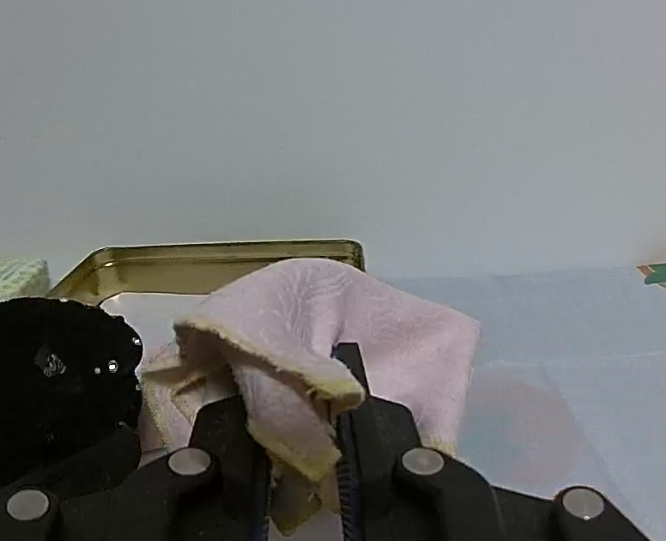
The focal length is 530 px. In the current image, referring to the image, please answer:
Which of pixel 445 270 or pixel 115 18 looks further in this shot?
pixel 445 270

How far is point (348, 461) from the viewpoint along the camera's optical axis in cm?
8.7

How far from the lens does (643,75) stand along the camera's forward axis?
37.5 cm

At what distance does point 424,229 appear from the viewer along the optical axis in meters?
0.434

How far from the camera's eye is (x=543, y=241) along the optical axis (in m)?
0.442

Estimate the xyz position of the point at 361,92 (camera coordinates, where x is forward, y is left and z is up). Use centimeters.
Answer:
(38.5, -2.3, 13.4)

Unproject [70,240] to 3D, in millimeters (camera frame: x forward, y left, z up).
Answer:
(430, 232, 24)

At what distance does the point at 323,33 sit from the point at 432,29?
0.272 ft

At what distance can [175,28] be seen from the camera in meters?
0.358

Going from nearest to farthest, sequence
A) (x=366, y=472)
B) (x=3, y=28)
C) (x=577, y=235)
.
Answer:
(x=366, y=472)
(x=3, y=28)
(x=577, y=235)

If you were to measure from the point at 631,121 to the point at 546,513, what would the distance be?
0.424 metres

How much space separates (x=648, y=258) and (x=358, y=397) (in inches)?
18.24

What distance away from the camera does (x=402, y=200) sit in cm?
42.3

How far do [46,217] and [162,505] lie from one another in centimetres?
42.5

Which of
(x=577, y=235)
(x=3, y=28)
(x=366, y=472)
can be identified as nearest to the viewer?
(x=366, y=472)

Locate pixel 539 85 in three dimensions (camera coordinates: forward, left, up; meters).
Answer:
(0.385, -0.168, 0.144)

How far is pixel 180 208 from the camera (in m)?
0.421

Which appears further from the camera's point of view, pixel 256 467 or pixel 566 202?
pixel 566 202

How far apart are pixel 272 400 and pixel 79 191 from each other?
1.269 feet

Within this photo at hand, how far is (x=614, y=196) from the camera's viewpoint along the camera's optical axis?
1.395ft

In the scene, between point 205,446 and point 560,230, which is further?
point 560,230

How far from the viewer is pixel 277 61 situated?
1.225ft

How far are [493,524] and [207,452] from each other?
0.047 metres
